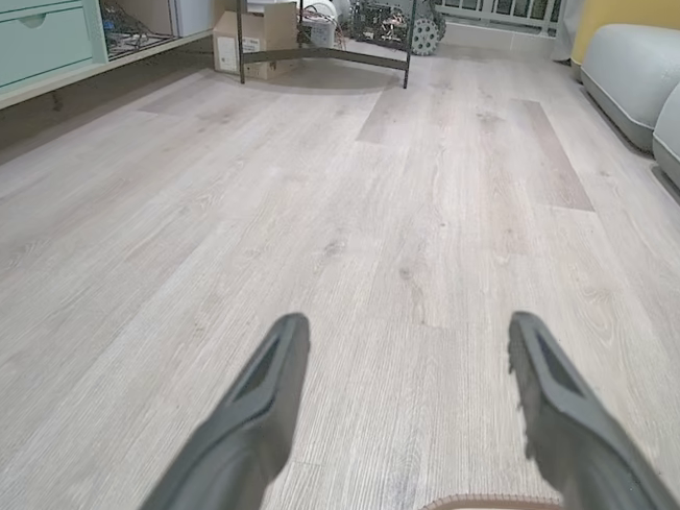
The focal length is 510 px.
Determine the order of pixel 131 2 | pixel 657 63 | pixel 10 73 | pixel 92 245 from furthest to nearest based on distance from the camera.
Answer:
pixel 131 2 > pixel 657 63 > pixel 10 73 > pixel 92 245

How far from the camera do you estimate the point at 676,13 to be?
2443 millimetres

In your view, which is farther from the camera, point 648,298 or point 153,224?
point 153,224

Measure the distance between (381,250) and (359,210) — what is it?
191mm

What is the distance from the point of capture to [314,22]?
2.761 m

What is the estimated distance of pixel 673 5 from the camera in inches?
95.84

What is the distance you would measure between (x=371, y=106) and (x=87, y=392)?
160.2 centimetres

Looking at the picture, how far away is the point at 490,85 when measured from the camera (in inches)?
102.11

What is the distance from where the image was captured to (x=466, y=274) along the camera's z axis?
104.5cm

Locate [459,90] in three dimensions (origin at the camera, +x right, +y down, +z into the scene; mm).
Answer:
(580, -812, 2459)

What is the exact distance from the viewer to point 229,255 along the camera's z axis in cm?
108.0

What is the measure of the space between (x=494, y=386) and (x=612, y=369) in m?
0.225

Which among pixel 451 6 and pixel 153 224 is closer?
pixel 153 224

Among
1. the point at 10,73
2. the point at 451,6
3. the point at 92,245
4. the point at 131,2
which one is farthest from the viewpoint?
the point at 451,6

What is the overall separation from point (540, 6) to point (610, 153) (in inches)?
91.77

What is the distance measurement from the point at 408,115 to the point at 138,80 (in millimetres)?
1080

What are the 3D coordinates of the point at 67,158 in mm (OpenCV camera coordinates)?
(-717, -258, 1475)

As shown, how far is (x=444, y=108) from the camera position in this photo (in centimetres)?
213.7

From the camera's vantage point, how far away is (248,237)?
1.142 m

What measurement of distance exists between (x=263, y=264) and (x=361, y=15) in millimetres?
2739

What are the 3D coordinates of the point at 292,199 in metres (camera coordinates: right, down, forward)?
(-0.115, -0.138, 1.303)

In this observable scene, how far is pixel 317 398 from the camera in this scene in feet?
2.466

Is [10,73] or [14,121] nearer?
[10,73]
